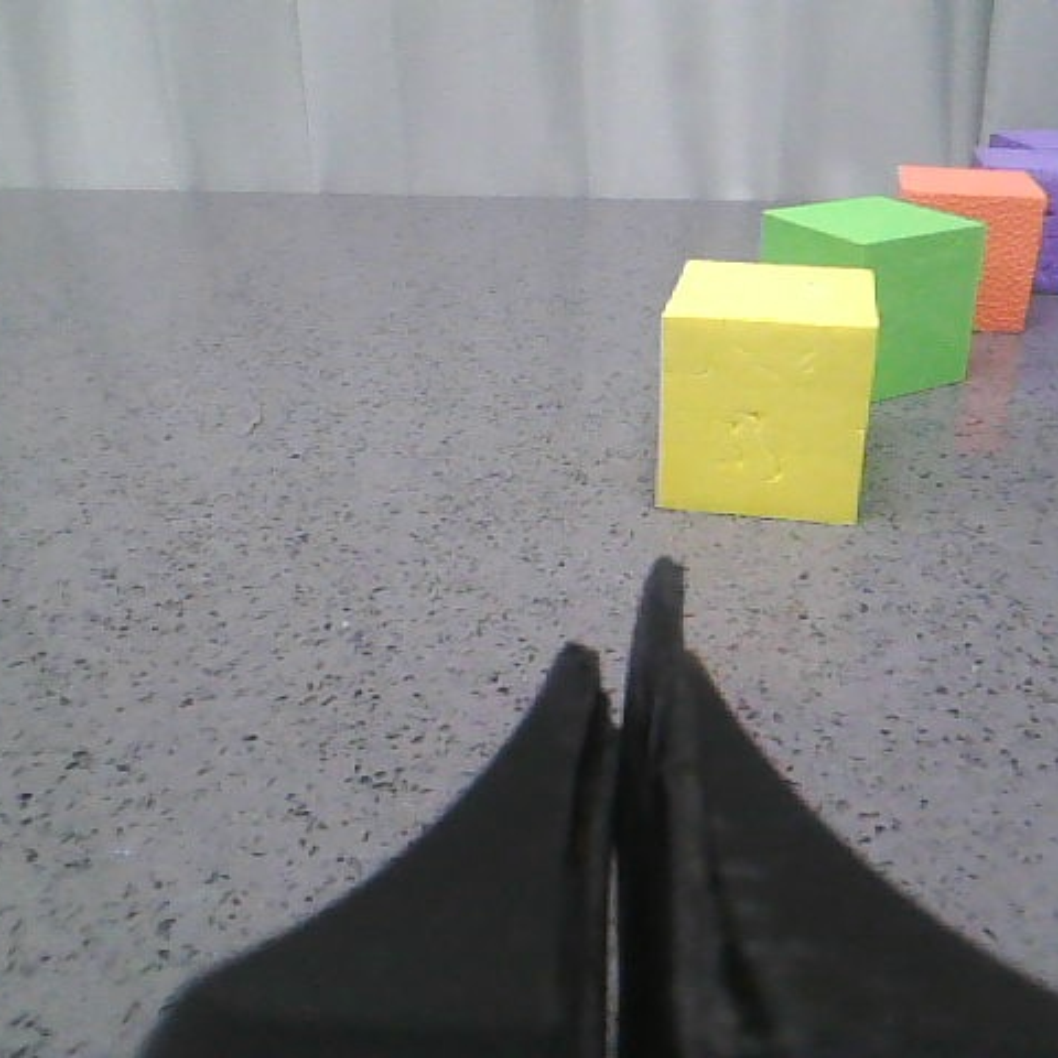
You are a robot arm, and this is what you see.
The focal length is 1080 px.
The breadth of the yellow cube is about 2 in.
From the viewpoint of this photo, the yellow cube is 12 in away.
